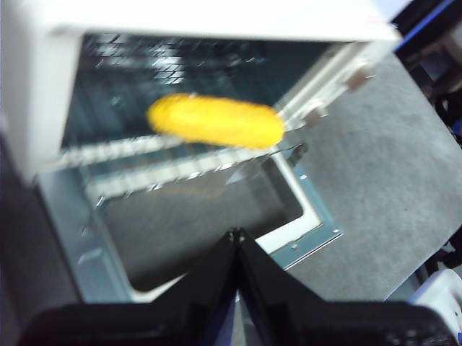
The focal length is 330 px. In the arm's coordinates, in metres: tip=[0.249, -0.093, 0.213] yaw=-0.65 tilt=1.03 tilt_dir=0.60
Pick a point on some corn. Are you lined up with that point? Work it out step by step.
Corn: pixel (207, 119)
Going straight down, the gripper lands at: (122, 331)
Error right in the picture ≈ 0.023 m
Error up in the picture ≈ 0.163 m
Picture right, in the arm's axes = (cos(yaw), sin(yaw)) = (cos(-0.65), sin(-0.65)) = (0.796, -0.605)
Picture up, in the arm's axes = (-sin(yaw), cos(yaw)) = (0.605, 0.796)
Move = error right * picture right + error up * picture up = 0.023 * (0.796, -0.605) + 0.163 * (0.605, 0.796) = (0.117, 0.116) m
Target = tip + move = (0.249, -0.093) + (0.117, 0.116) = (0.366, 0.023) m
Length of the move = sqrt(0.117^2 + 0.116^2) = 0.165 m
Lined up (within 0.02 m)? 0.165 >= 0.02, so no
